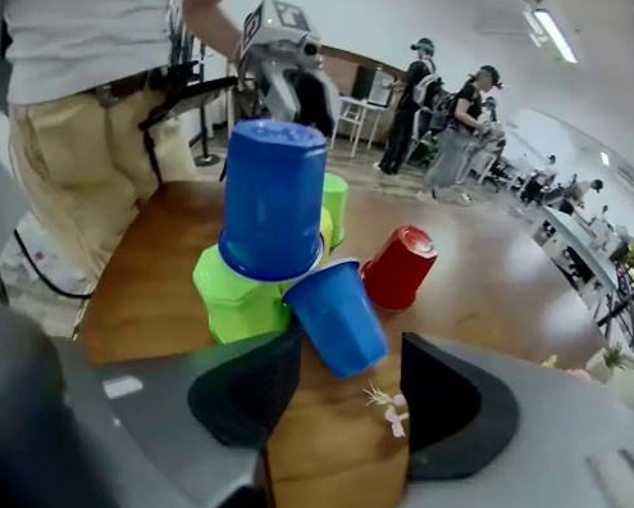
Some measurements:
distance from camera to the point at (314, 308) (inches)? 5.3
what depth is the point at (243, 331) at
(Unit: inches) 5.4
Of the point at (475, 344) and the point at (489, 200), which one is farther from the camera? point at (489, 200)
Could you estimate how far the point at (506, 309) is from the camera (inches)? 8.3
